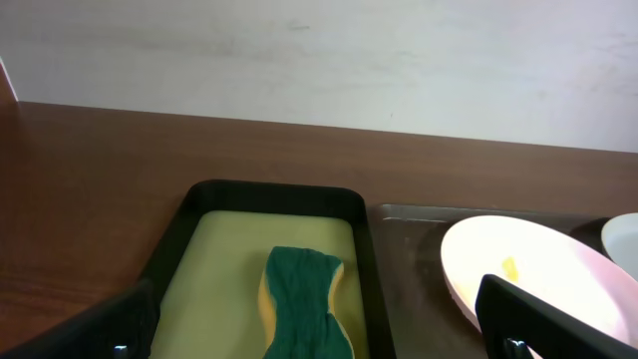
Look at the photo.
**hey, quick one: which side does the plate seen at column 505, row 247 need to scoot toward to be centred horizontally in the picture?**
left

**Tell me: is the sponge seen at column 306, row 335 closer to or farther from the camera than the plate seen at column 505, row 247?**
closer

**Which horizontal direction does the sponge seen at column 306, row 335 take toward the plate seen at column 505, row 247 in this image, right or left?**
right

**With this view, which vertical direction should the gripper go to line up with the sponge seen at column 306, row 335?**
down

